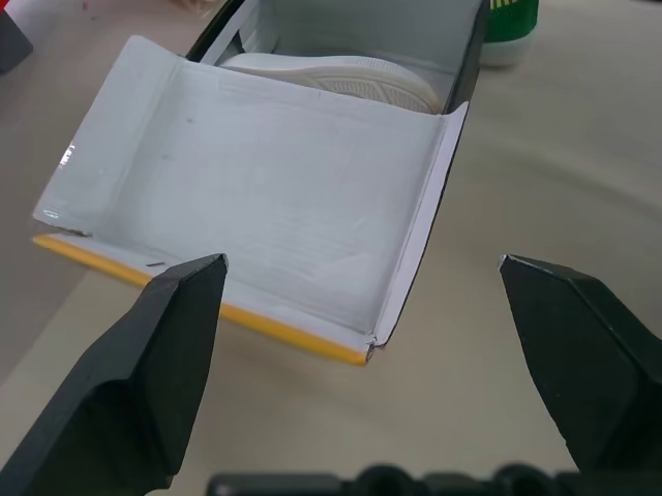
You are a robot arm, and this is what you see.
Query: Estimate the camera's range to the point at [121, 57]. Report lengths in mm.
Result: about 247mm
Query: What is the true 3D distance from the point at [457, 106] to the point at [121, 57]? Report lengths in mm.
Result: about 203mm
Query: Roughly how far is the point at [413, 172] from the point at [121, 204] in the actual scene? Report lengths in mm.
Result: about 170mm
